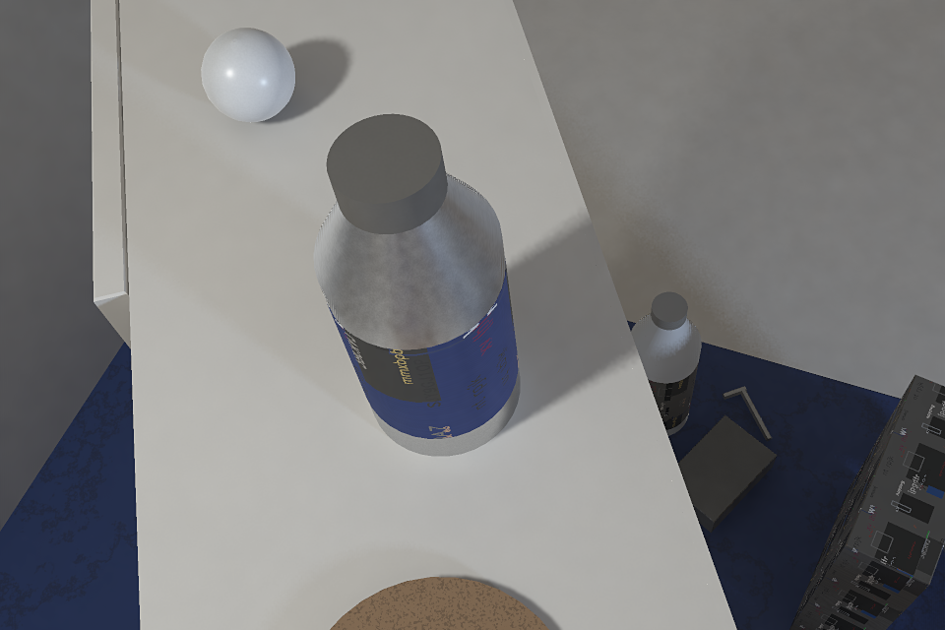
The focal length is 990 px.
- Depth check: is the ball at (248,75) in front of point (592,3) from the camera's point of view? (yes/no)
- Yes
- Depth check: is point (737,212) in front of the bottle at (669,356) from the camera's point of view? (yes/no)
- No
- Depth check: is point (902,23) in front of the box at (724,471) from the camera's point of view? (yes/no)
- No
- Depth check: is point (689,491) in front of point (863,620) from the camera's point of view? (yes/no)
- No
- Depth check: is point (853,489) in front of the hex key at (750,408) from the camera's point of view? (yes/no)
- Yes
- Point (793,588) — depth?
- Approx. 89.0 cm
